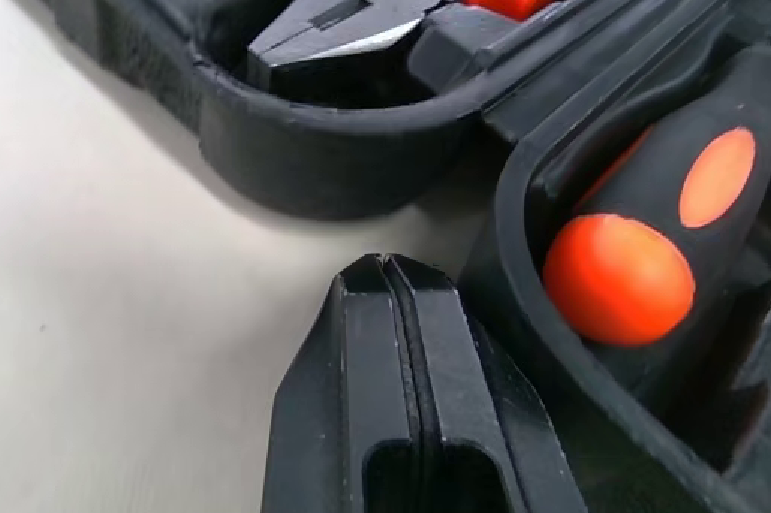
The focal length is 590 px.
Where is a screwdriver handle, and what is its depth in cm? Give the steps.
Pixel: (654, 238)
Edges: (632, 148), (740, 246)
Size in the image = √((740 - 632)² + (246 - 148)²) = 146 px
Actual size ≈ 2.1 cm
Depth = focal length · actual size / size in the image = 590 · 2.1 / 146 = 8.5 cm
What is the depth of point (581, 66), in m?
0.098
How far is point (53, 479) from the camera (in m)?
0.076
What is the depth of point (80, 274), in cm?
9.2
